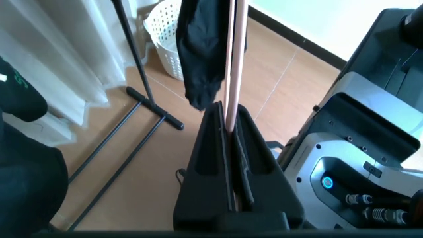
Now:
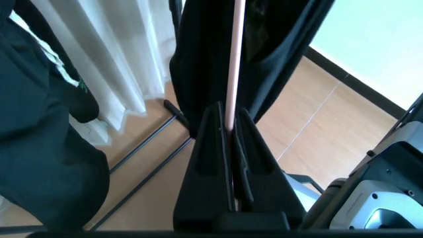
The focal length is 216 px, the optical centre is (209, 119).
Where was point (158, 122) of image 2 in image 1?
[124, 111]
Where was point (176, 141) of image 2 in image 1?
[146, 127]
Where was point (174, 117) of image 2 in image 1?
[139, 103]
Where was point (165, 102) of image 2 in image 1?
[128, 89]
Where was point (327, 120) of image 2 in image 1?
[290, 86]
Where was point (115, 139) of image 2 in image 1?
[80, 135]
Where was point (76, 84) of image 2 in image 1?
[5, 78]
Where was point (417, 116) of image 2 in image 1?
[353, 67]
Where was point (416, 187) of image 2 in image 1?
[354, 132]
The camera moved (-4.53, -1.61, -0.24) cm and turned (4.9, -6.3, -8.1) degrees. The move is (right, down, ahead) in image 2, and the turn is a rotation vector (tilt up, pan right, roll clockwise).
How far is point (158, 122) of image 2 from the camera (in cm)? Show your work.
Match in image 1: (124, 111)
Lens distortion: small
Without the rotation = (124, 111) rotated by (-4.9, 6.3, 8.1) degrees = (151, 120)
Disparity in x = 151 - 158 = -7 px, too small to triangulate
Estimated depth ~ 125.9 cm
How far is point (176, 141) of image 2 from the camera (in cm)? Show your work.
Match in image 1: (146, 127)
Lens distortion: small
Without the rotation = (146, 127) rotated by (-4.9, 6.3, 8.1) degrees = (169, 138)
Disparity in x = 169 - 176 = -7 px, too small to triangulate
Estimated depth ~ 121.0 cm
